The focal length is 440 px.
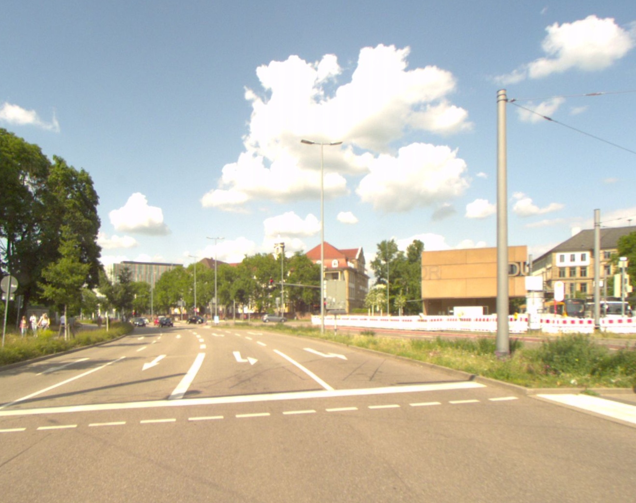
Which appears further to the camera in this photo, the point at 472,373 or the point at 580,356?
the point at 472,373

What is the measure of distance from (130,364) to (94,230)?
28.7 metres

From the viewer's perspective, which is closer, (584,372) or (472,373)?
(584,372)

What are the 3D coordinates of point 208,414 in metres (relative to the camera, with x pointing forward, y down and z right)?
(6.84, 2.69, -1.83)

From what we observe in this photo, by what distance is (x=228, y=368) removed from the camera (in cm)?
1286

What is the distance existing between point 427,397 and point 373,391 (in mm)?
1053

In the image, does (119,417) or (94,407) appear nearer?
(119,417)

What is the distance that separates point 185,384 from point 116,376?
3073mm

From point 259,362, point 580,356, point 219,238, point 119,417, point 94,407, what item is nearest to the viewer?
point 119,417

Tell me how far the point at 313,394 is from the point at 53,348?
13955mm

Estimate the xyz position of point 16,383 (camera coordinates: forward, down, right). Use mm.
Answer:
(10213, 3414, -8005)

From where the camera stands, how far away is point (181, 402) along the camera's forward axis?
7.81 meters

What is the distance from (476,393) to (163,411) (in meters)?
5.88

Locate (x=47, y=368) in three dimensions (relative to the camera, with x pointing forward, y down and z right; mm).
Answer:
(13243, 3867, -9151)

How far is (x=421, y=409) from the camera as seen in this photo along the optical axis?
7342mm

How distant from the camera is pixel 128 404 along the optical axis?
24.8ft

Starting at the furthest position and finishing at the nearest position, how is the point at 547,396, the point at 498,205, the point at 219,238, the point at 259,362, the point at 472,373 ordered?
the point at 219,238
the point at 259,362
the point at 498,205
the point at 472,373
the point at 547,396

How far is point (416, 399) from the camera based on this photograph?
8.25m

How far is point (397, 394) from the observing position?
871cm

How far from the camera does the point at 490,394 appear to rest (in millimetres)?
8635

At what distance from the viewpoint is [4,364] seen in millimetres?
12646

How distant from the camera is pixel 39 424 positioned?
6.02 m

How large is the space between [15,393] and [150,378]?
10.7 ft
